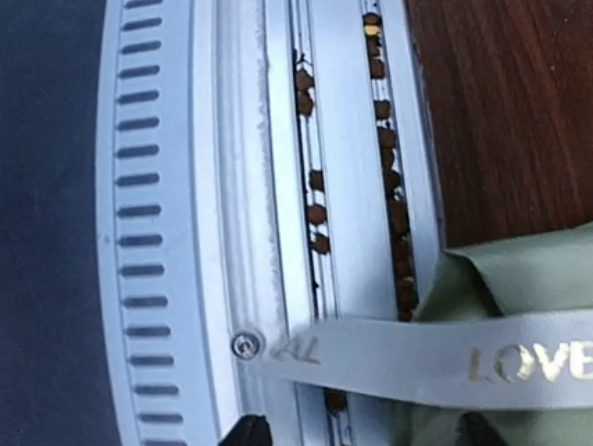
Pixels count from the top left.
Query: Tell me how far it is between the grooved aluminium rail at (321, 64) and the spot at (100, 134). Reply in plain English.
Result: Somewhere around 92mm.
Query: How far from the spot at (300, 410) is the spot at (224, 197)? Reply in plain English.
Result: Roughly 82mm in a straight line.
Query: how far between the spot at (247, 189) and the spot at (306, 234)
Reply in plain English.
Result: The distance is about 27mm.
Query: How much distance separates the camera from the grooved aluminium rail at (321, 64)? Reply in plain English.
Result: Looks like 177mm.
